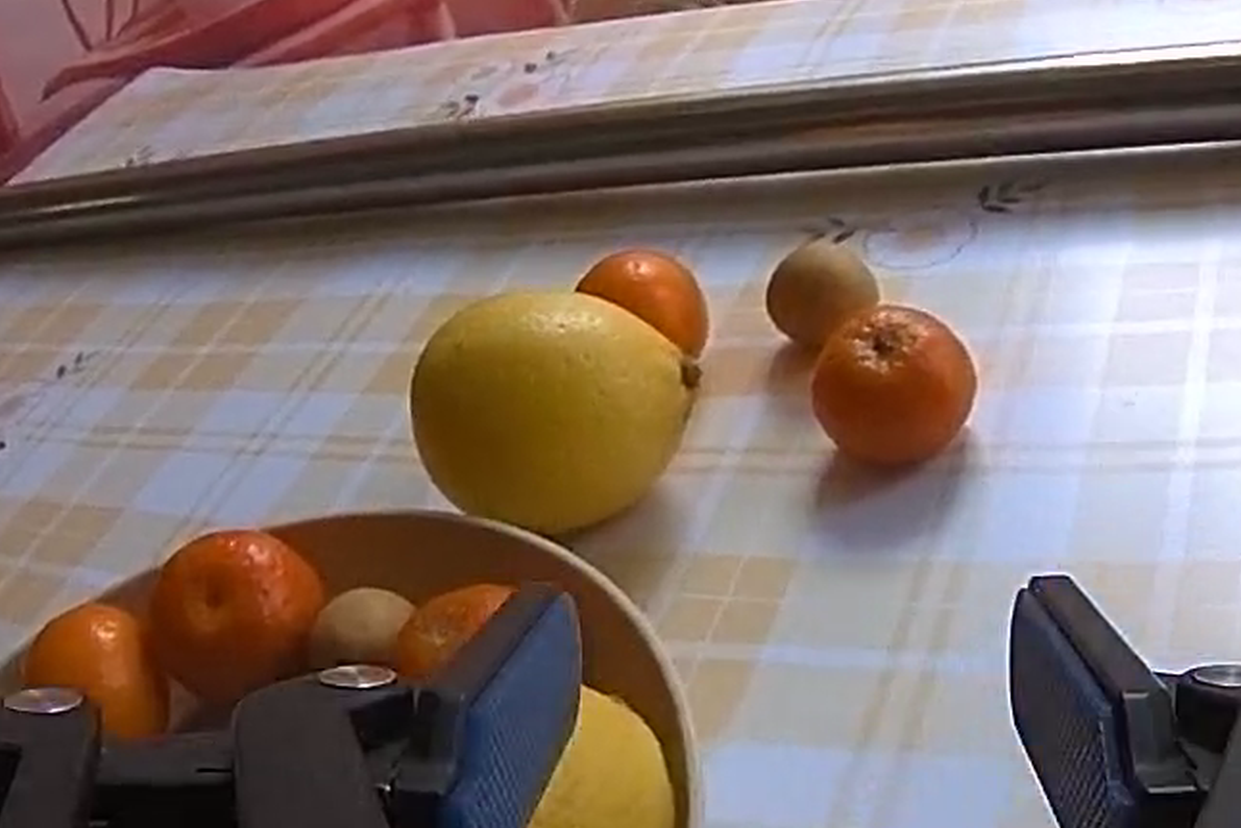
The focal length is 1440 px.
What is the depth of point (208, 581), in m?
0.280
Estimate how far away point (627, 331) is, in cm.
31.5
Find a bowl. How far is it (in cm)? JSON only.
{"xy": [650, 654], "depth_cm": 24.8}
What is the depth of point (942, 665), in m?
0.265
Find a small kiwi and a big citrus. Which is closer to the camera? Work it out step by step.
Small kiwi: pixel (362, 629), depth: about 27.5 cm
Big citrus: pixel (554, 408), depth: about 30.4 cm
Depths: 27.5 < 30.4
Answer: small kiwi
